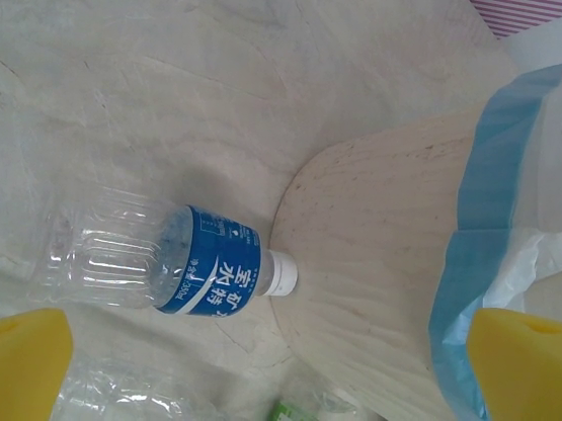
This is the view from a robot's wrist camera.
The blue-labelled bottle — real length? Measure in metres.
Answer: ~0.157 m
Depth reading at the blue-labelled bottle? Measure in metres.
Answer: ~0.254 m
